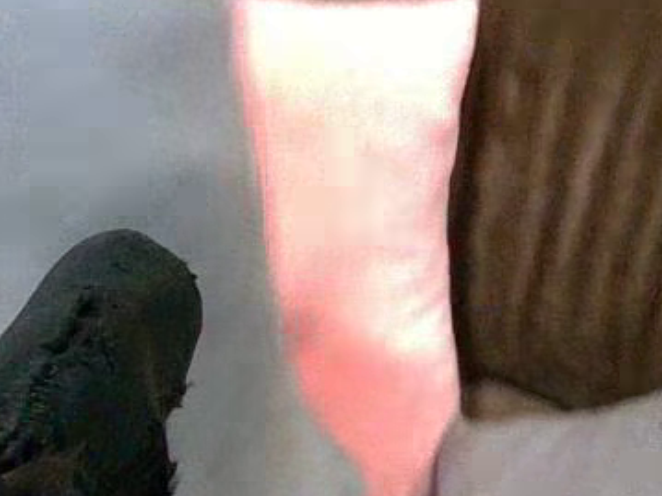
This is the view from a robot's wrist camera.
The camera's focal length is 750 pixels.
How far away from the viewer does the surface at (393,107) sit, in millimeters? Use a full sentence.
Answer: Measured from the camera, the surface at (393,107) is 495 mm away.
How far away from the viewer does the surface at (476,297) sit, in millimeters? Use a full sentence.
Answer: Measured from the camera, the surface at (476,297) is 617 mm away.
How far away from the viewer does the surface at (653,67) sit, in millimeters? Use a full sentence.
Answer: Measured from the camera, the surface at (653,67) is 526 mm away.
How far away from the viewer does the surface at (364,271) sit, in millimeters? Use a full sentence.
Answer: Measured from the camera, the surface at (364,271) is 495 mm away.
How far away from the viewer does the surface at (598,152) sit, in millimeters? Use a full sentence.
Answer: Measured from the camera, the surface at (598,152) is 548 mm away.
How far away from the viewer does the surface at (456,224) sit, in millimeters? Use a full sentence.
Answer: Measured from the camera, the surface at (456,224) is 601 mm away.
